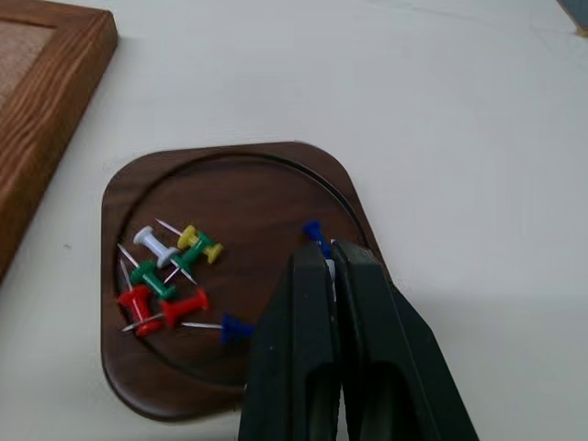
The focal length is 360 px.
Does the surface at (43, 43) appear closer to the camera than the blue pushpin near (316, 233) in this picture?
No
